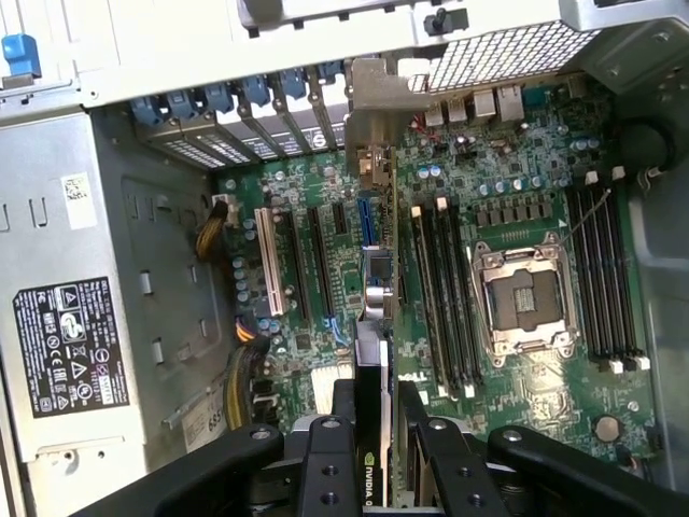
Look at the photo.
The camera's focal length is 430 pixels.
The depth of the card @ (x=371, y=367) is 150 mm.
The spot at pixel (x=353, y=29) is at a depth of 190 mm.
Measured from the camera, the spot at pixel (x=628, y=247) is 334 mm away.
